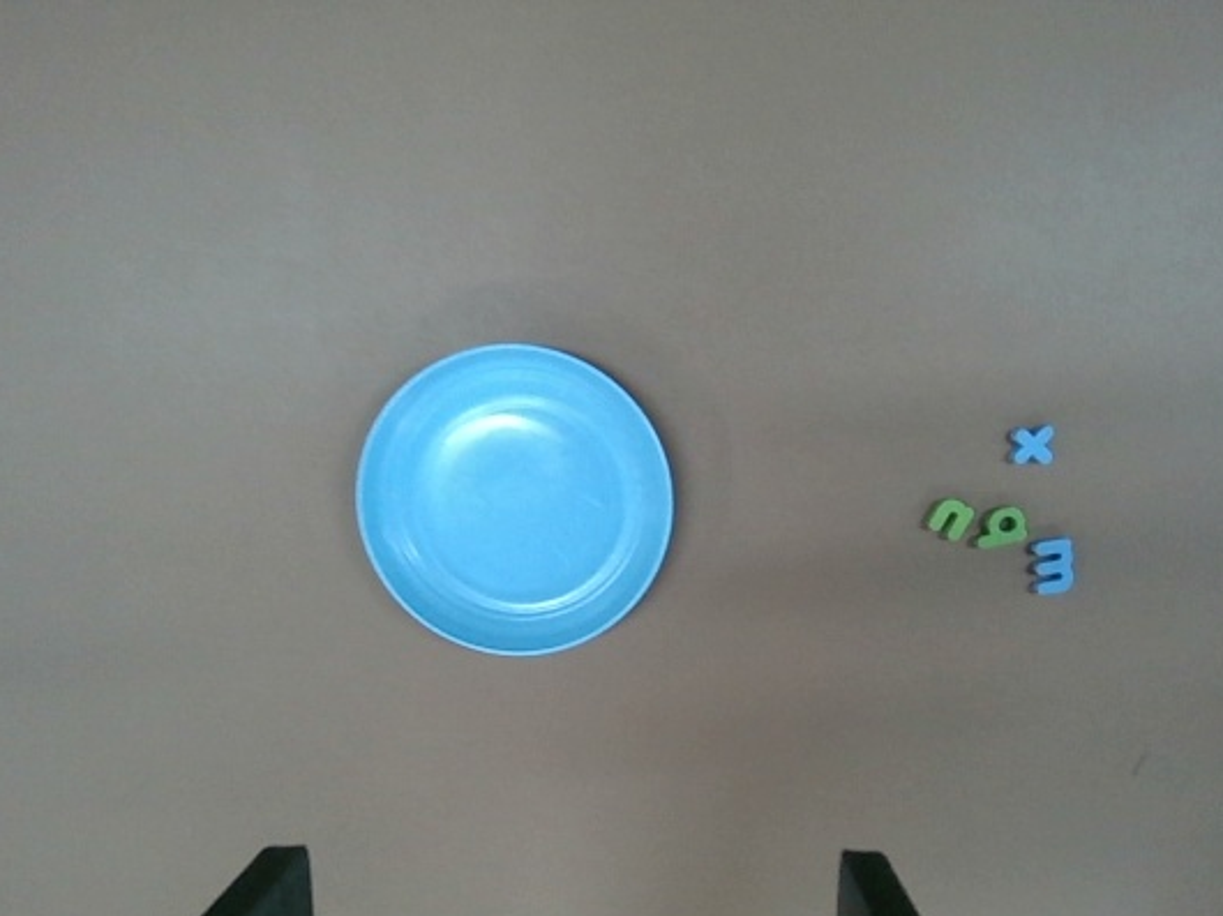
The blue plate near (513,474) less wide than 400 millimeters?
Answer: yes
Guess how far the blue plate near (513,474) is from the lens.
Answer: around 581 millimeters
